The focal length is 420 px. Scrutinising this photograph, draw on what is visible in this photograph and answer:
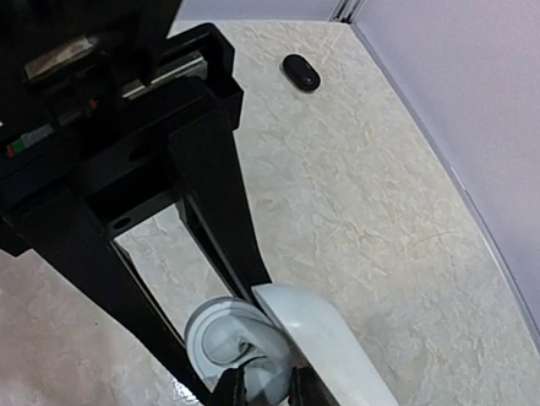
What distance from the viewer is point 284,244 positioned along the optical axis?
0.457 meters

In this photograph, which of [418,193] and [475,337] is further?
[418,193]

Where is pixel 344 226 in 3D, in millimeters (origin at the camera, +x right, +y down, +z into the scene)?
(89, 28, 496)

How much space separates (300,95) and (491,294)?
39.6 centimetres

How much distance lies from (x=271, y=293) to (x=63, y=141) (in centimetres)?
6.9

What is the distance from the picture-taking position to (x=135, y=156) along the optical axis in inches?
4.76

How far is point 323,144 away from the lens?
550mm

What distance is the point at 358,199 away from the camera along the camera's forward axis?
0.524 meters

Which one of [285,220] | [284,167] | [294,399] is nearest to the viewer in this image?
[294,399]

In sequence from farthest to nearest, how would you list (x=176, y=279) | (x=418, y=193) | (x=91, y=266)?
1. (x=418, y=193)
2. (x=176, y=279)
3. (x=91, y=266)

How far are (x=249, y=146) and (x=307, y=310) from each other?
42.3cm

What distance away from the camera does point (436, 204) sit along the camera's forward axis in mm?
569

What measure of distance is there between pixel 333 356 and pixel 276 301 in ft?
0.063

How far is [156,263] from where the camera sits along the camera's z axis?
398 mm

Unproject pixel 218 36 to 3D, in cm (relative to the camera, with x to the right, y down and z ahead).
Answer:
(-1.7, -5.4, 12.7)

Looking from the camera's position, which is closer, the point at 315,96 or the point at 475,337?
the point at 475,337

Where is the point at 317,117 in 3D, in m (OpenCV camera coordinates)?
(0.067, -0.119, 0.570)

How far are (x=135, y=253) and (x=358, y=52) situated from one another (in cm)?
51.7

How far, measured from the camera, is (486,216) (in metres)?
0.605

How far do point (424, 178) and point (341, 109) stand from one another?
0.159 m

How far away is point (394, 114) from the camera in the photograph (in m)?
0.636

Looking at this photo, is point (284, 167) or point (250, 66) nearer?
point (284, 167)

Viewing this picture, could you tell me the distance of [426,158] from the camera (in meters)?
0.610
